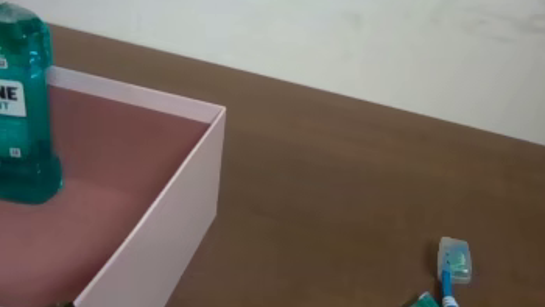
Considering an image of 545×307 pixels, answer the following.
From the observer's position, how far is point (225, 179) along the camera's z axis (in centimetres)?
44.2

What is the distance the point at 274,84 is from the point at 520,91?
0.977 ft

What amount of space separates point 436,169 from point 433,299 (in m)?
0.205

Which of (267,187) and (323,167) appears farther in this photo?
(323,167)

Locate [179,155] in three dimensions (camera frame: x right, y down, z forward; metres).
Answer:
(-0.065, 0.001, 0.372)

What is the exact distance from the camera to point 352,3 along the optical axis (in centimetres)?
57.8

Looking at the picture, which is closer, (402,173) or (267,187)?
(267,187)

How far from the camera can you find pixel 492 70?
1.871 feet

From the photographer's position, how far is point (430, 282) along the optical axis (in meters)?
0.362

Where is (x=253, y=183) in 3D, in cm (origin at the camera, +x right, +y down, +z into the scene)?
(-1.5, 2.5, 44.3)

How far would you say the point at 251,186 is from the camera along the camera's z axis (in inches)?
17.25

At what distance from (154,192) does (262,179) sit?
97mm

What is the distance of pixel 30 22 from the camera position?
317 mm

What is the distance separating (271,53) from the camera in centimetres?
63.6

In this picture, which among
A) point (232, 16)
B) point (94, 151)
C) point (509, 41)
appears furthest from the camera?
point (232, 16)

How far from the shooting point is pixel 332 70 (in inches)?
24.59

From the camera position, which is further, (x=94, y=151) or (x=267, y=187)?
(x=267, y=187)

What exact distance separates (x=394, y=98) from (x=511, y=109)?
14.2cm

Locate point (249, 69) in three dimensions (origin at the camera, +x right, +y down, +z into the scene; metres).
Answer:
(-0.027, -0.108, 0.654)

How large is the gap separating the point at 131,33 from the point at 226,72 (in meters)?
0.139

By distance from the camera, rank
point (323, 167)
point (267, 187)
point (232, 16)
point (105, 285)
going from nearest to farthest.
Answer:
point (105, 285)
point (267, 187)
point (323, 167)
point (232, 16)

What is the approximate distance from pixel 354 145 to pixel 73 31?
40.9 centimetres

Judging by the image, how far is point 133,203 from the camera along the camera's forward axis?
1.305 ft
